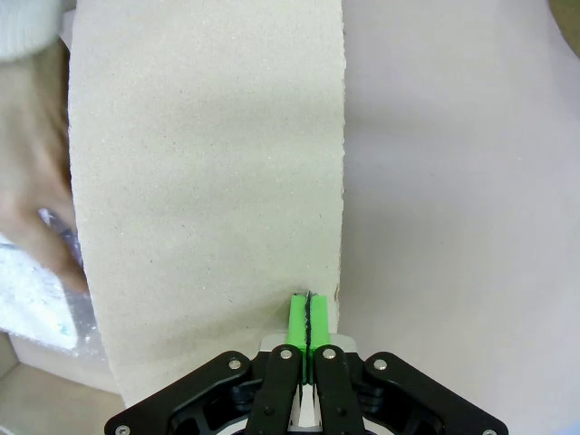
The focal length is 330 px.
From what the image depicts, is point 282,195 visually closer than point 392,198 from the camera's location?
Yes

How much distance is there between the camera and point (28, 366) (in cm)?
25.9

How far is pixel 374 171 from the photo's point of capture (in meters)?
0.19

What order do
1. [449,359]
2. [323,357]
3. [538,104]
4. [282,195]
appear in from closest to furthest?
[323,357] → [282,195] → [538,104] → [449,359]

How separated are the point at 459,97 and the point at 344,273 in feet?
0.45

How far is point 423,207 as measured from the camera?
196 millimetres

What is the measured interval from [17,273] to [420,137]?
0.35 meters

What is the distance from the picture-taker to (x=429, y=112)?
181mm

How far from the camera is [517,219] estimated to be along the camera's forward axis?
19.3cm

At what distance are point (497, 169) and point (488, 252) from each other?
58 mm

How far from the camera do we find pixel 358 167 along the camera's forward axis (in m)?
0.19

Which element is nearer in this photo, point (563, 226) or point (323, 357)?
point (323, 357)

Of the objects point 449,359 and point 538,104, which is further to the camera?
point 449,359

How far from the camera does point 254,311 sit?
0.14m

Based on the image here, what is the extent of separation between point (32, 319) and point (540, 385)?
50.6cm

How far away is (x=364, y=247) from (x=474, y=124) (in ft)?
0.36

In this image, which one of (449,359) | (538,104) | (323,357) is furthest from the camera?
(449,359)

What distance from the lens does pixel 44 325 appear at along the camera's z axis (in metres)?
0.24

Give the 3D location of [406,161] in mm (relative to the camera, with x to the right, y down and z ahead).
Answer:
(71, -39, 190)

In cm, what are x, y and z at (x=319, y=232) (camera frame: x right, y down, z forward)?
(1.2, 0.3, 13.8)

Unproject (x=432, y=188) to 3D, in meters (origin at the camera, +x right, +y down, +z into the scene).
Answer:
(0.089, -0.023, 0.192)

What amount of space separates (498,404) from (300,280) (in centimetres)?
26.0

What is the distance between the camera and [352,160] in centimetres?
19.2
